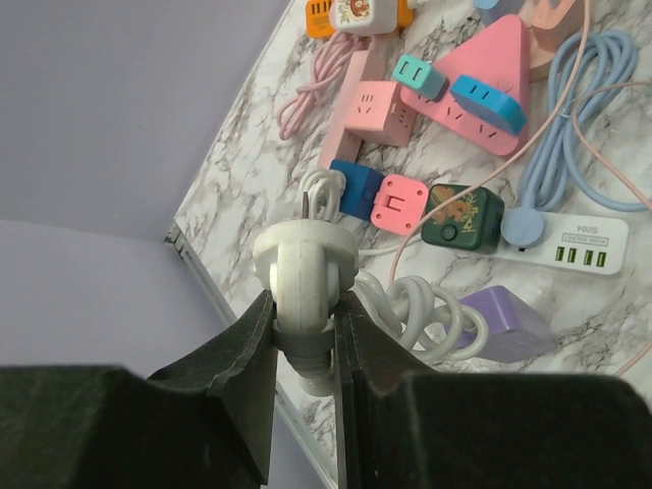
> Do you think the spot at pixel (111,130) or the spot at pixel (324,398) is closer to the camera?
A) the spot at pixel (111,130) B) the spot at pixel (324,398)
B)
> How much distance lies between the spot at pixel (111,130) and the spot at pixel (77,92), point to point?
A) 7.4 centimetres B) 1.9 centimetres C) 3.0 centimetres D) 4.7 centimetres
A)
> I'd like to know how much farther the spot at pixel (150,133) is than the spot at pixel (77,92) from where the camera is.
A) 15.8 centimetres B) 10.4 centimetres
B)
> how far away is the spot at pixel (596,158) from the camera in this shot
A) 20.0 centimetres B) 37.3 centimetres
B)
